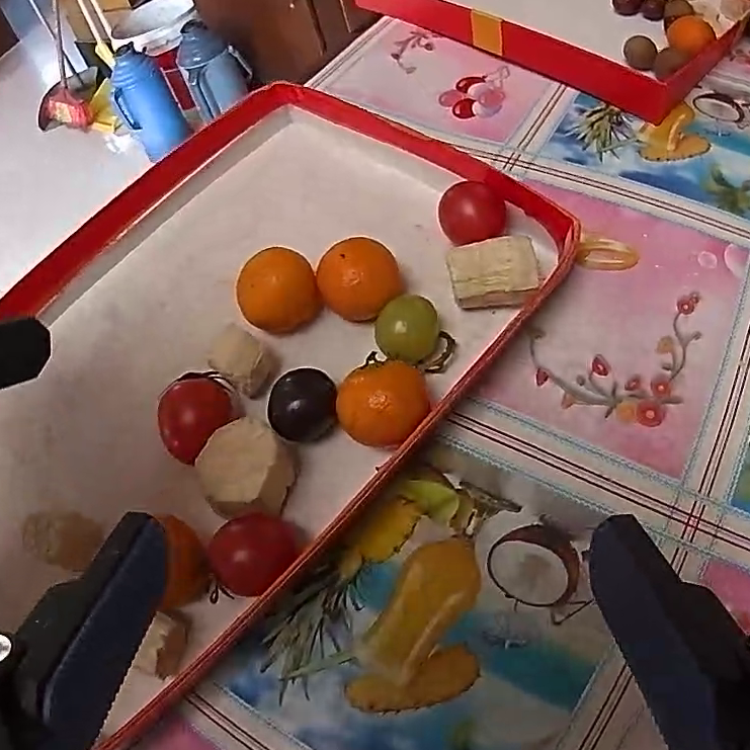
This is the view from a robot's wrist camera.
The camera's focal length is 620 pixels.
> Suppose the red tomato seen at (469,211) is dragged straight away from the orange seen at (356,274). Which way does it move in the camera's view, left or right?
right
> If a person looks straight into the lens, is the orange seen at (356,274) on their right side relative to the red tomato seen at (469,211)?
yes
